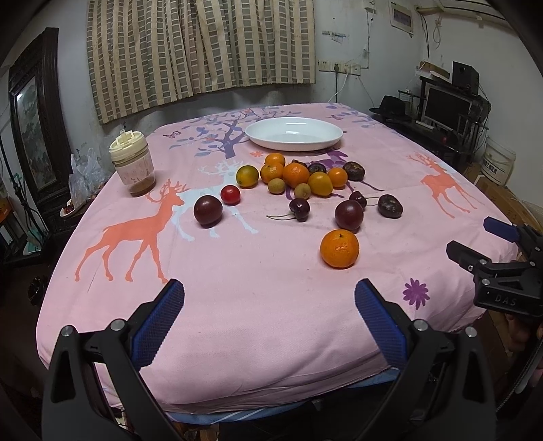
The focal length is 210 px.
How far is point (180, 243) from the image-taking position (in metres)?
0.26

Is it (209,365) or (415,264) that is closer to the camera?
(209,365)

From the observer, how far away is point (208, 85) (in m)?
1.00

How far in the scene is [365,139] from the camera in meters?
0.52

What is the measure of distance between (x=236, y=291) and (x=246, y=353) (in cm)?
6.8

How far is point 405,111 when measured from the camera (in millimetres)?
1158

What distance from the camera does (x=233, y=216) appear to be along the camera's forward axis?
300mm

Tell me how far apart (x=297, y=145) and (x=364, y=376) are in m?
0.42

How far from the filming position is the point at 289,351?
0.15 meters

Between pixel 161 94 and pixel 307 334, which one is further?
pixel 161 94

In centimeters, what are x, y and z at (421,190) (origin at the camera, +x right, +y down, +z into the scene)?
(29.7, -6.4, 32.3)

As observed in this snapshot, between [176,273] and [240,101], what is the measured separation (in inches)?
50.14

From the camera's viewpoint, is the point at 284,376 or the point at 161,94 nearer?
the point at 284,376

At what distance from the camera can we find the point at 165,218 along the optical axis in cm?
30.3

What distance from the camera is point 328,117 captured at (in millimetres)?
712

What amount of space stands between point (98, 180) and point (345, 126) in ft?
4.51

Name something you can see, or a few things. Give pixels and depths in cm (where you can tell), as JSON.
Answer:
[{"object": "dark wrinkled fruit", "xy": [390, 205], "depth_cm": 27.2}, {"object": "lidded jar", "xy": [132, 163], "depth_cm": 32.0}, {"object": "red tomato", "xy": [230, 194], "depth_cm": 31.3}, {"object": "checked curtain", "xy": [200, 51], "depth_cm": 84.0}, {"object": "monitor", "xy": [445, 109]}, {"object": "white plate", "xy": [294, 134], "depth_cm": 55.5}]

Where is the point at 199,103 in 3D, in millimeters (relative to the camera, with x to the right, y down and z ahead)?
(-445, -765, 1125)
